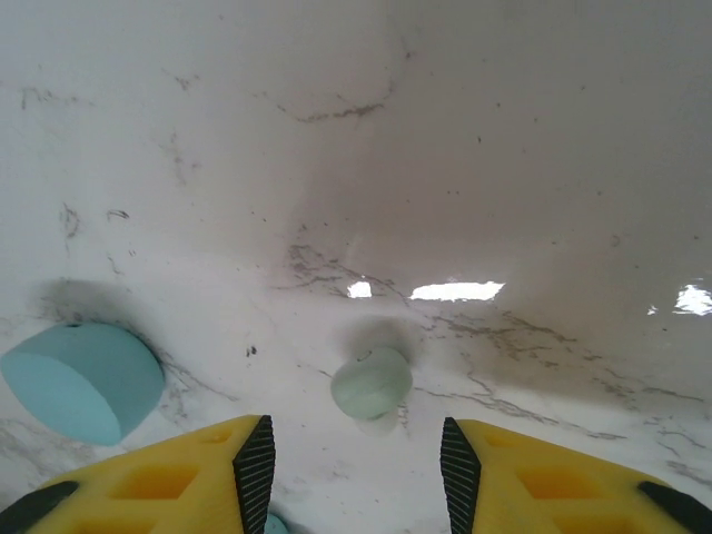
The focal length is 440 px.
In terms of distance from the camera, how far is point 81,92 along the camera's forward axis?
4.30 inches

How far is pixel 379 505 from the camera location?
14.3 centimetres

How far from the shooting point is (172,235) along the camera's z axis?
12.1cm

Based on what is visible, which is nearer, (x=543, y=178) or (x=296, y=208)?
(x=543, y=178)

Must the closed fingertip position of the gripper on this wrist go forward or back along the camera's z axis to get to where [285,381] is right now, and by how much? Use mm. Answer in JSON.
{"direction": "forward", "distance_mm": 38}

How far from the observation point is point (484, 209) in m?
0.082

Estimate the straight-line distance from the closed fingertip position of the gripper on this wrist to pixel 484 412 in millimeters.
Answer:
32

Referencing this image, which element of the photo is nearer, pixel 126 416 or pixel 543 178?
pixel 543 178

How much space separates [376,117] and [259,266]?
51 mm

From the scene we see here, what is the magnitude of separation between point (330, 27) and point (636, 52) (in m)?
0.049

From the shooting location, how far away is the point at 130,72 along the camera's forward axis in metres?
0.100

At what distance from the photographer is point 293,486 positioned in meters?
0.159

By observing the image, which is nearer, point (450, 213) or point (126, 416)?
point (450, 213)

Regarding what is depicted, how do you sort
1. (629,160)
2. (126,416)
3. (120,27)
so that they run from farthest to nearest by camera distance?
(126,416) > (120,27) > (629,160)

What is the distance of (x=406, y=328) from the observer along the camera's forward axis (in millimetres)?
103

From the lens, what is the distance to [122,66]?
100 mm

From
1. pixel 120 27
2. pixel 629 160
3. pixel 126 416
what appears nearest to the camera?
pixel 629 160

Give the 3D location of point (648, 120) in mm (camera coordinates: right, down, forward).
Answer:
(44, -22, 66)

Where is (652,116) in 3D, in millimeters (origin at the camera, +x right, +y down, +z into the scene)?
(45, -23, 65)

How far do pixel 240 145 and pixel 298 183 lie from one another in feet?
0.052

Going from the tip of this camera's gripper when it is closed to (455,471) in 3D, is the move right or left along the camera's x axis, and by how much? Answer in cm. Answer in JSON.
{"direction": "right", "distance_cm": 1.8}

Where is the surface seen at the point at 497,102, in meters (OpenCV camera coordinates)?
(0.024, -0.028, 0.073)

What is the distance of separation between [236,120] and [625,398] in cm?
10.2

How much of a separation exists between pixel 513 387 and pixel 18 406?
26.6 centimetres

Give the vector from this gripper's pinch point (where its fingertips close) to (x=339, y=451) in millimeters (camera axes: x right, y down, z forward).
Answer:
(-7, 23, 43)

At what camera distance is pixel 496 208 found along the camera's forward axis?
0.267 feet

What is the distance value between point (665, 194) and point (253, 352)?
0.356 feet
